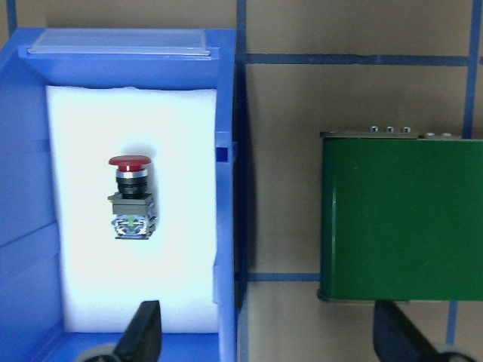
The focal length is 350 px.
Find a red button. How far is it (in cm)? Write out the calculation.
Location: (131, 162)
Opposite edges: (109, 163), (149, 163)
Apparent size = 149 - 109 = 40 px
Real size ≈ 3.5 cm
Depth = focal length × real size / apparent size = 350 × 3.5 / 40 = 30.6 cm
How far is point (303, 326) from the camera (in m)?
0.408
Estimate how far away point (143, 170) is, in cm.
32.8
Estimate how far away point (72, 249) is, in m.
0.365
